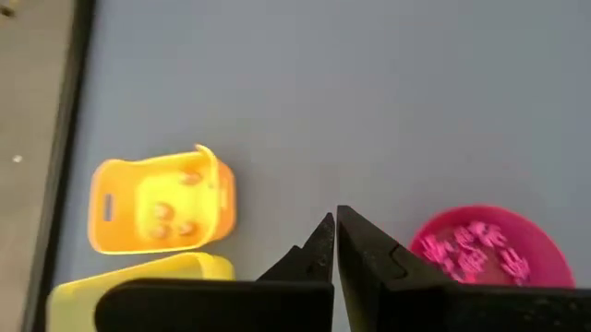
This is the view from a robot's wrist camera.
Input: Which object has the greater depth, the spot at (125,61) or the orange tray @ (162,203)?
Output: That would be the spot at (125,61).
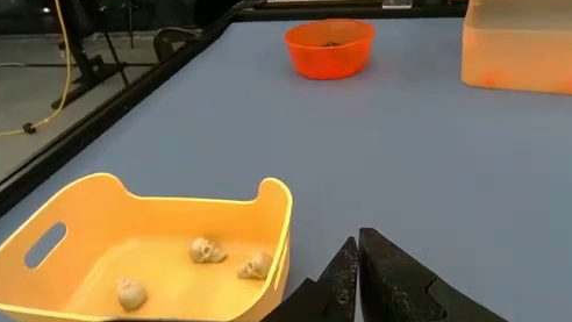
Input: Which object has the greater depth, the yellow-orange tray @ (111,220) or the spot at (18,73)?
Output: That would be the spot at (18,73).
